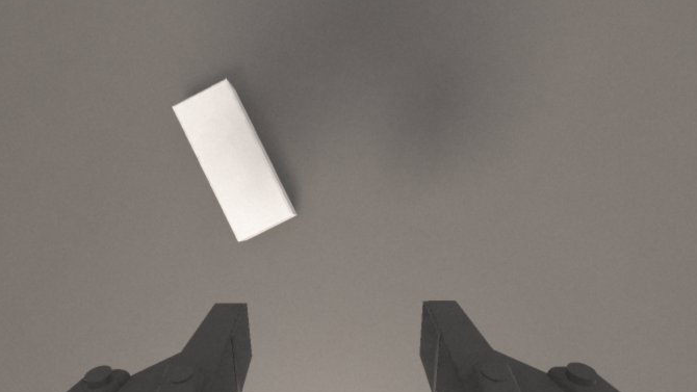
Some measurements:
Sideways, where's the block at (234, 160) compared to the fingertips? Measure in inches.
1.6 left
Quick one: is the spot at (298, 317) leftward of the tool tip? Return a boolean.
True
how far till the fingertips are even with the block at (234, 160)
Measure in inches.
2.8
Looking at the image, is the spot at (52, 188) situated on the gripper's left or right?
left
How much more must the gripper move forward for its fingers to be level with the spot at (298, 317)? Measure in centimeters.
6.3
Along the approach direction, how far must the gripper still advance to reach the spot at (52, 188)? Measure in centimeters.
8.4
